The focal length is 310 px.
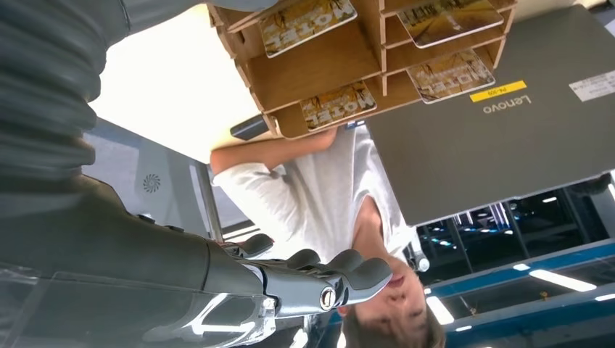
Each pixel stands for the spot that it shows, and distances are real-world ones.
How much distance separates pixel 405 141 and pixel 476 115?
94mm

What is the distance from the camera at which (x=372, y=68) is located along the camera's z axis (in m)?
0.23

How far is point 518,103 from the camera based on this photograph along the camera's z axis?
38.8 cm

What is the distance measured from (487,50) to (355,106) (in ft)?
0.40

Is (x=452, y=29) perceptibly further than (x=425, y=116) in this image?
No

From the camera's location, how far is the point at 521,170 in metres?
0.36

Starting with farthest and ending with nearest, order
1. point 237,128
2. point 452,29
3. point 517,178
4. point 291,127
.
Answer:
1. point 237,128
2. point 517,178
3. point 291,127
4. point 452,29

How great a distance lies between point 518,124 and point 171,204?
50.86 inches

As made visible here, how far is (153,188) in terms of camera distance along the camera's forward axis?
1.37m

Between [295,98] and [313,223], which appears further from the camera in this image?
[313,223]

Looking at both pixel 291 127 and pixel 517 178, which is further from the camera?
pixel 517 178

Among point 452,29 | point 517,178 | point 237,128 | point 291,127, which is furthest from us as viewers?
point 237,128

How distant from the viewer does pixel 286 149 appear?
665mm

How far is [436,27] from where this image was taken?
181 mm

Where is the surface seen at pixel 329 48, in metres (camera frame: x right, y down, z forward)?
(0.018, -0.099, 0.240)

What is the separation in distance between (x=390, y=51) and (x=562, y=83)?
30.6 cm

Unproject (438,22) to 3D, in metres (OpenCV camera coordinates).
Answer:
(0.077, -0.091, 0.182)

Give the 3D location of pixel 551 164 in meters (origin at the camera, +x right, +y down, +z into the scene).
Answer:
(0.284, -0.016, 0.359)

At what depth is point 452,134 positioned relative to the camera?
0.39 meters

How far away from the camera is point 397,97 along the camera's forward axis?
0.815ft

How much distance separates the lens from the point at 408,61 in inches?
8.90

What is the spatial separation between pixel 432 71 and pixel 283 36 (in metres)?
0.12

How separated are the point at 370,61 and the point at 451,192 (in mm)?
209
